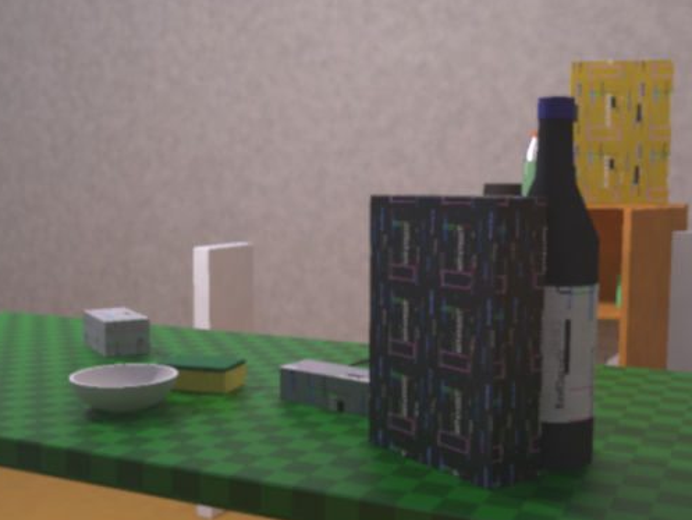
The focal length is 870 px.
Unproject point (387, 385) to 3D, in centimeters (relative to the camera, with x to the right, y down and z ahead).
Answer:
(3.6, 10.8, 75.0)

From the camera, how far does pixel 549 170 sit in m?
0.704

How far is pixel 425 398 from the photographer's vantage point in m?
0.710

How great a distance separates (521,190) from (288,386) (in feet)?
4.277

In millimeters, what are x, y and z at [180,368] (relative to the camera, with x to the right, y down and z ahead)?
(-184, 121, 967)

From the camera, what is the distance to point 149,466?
0.724m

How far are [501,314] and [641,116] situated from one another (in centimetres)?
144.7

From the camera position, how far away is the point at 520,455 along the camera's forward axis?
669 mm

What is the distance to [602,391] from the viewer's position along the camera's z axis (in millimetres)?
973

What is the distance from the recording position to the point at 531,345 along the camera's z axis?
2.189 feet

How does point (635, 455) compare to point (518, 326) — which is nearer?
point (518, 326)

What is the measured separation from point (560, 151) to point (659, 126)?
135.4 cm

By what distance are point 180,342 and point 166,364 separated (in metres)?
0.300

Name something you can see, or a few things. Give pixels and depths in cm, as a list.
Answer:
- sponge [206, 372]: 95.8 cm
- bowl [123, 395]: 85.1 cm
- box [458, 332]: 67.4 cm

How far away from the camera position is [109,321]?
1153mm

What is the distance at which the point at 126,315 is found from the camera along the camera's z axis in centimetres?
120.1

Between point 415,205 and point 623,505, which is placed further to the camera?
point 415,205
